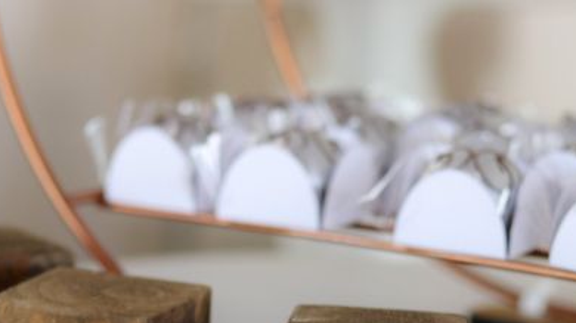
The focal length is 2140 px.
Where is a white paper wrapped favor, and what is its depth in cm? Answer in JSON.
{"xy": [299, 186], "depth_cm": 67.9}
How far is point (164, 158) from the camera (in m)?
0.704
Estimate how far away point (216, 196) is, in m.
0.706
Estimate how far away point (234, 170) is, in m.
0.687
